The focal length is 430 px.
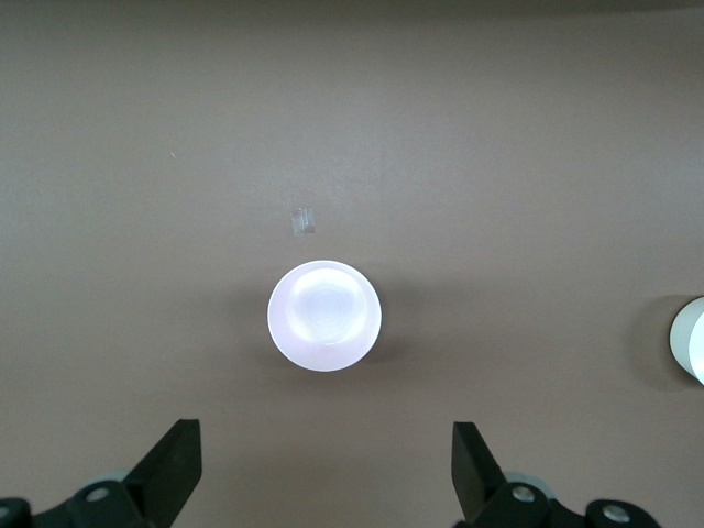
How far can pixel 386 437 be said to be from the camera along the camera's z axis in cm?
51.0

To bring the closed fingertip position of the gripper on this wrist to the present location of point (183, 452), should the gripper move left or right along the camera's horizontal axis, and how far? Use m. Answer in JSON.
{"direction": "left", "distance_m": 0.044}

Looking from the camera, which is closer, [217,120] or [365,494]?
[217,120]

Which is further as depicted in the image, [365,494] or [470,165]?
[365,494]

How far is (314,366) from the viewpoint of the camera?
0.46 metres

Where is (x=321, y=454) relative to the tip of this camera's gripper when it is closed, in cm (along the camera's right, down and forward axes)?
(-3.0, 16.1, 34.6)

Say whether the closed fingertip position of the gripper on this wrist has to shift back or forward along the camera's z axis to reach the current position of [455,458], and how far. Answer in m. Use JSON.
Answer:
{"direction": "back", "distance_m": 0.022}

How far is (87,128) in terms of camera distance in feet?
1.53

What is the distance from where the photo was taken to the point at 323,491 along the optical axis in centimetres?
51.5

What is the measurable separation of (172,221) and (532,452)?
0.51 metres

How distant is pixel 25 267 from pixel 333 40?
431mm

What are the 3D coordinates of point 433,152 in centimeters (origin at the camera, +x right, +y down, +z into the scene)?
(8.8, -13.1, 47.8)

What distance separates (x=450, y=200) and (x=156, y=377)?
0.40 m

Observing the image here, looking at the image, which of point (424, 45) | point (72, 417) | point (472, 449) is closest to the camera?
point (472, 449)

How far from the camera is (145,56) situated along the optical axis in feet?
1.51

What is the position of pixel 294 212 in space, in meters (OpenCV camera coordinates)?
(-0.069, -0.063, 0.482)

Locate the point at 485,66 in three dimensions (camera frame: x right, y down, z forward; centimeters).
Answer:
(14.5, -22.5, 47.0)

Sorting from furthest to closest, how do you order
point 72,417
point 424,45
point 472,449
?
point 72,417 → point 424,45 → point 472,449

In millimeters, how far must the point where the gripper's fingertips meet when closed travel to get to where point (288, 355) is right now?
300

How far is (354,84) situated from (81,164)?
0.32m

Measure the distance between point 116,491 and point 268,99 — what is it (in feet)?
1.44

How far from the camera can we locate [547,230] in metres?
0.49

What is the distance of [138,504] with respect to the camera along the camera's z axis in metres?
0.11

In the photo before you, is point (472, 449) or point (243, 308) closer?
point (472, 449)

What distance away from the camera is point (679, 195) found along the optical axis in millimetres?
489

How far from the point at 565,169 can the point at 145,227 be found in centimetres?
48.2

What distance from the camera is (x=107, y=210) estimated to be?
47.7 centimetres
